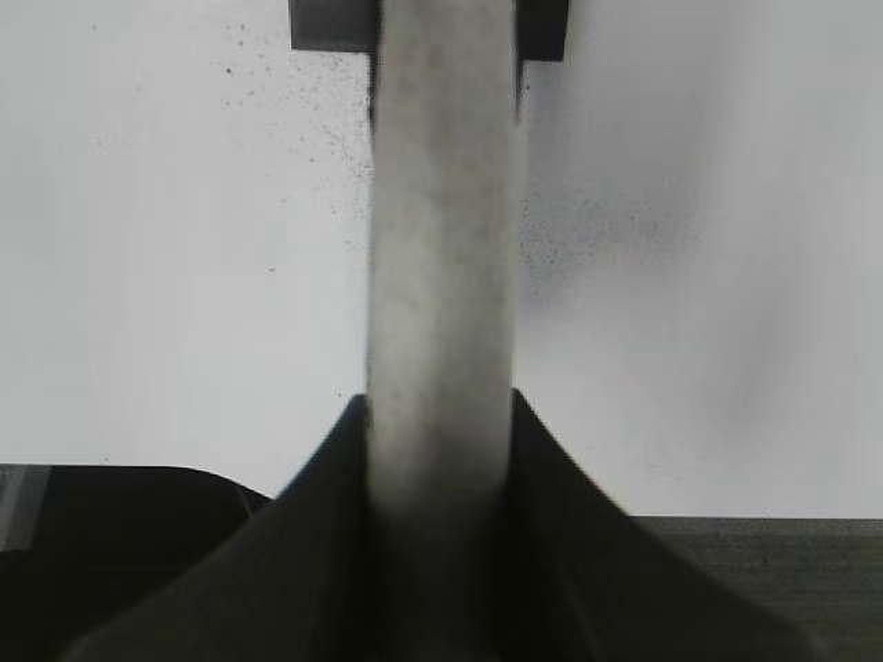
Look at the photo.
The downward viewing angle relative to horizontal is 58 degrees.
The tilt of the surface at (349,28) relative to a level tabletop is 4 degrees.
